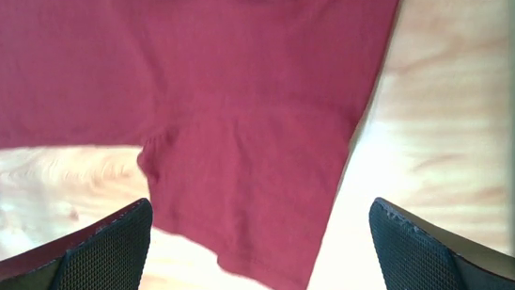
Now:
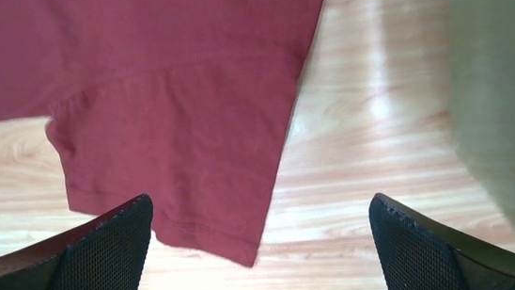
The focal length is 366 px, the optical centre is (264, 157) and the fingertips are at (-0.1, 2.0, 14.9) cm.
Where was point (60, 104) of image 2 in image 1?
[150, 138]
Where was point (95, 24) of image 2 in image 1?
[181, 76]
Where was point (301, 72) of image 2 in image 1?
[354, 132]
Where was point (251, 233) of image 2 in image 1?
[300, 274]
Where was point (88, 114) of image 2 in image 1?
[171, 149]
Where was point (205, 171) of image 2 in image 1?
[262, 211]
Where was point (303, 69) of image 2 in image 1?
[356, 130]
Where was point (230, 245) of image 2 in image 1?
[281, 281]
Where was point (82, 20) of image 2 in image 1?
[171, 72]
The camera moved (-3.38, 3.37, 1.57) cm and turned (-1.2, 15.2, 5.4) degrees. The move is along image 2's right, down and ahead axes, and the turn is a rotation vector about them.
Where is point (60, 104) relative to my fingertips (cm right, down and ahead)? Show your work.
In image 1: (150, 138)
Lens distortion: small
Without the rotation = (150, 138) rotated by (1.2, -15.2, -5.4) degrees = (29, 145)
Disparity in y = 145 - 104 = 41 px
Pixels from centre = 145 - 157 = -12 px
Depth = (focal length · move down - pixels from centre · move ahead) / disparity = (366 · 3.37 - (-12) · 1.57) / 41 = (1233.42 - (-18.84)) / 41 = 1252.26 / 41 = 30.5 cm
Right of the camera ≈ -17.2 cm
Down from the camera ≈ -4.5 cm
Offset = (right, down, depth) - fingertips = (-17.2, -4.5, 30.5) - (-0.1, 2.0, 14.9) = (-17.1, -6.5, 15.6) cm
Between the fingers? no
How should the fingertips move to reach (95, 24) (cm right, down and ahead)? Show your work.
In image 1: (181, 76)
Lens distortion: small
Without the rotation = (181, 76) rotated by (1.2, -15.2, -5.4) degrees = (60, 73)
Disparity in y = 73 - 24 = 49 px
Pixels from centre = 73 - 157 = -84 px
Depth = (focal length · move down - pixels from centre · move ahead) / disparity = (366 · 3.37 - (-84) · 1.57) / 49 = (1233.42 - (-131.88)) / 49 = 1365.3 / 49 = 27.9 cm
Right of the camera ≈ -13.0 cm
Down from the camera ≈ -10.3 cm
Offset = (right, down, depth) - fingertips = (-13.0, -10.3, 27.9) - (-0.1, 2.0, 14.9) = (-12.9, -12.3, 13.0) cm
Between the fingers? no
